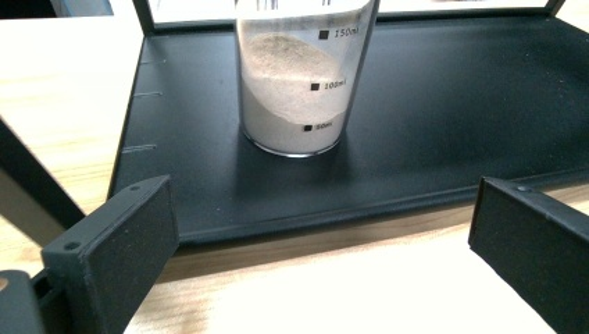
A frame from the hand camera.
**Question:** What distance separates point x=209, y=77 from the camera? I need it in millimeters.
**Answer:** About 194 millimeters

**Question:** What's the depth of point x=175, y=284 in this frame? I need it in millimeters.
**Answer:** About 116 millimeters

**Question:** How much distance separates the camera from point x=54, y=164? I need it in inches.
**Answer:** About 6.1 inches

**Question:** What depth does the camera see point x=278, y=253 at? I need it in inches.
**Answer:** About 5.0 inches

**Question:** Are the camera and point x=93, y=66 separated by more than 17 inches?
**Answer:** Nope

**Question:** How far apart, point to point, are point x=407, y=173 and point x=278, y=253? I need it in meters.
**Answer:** About 0.073 meters

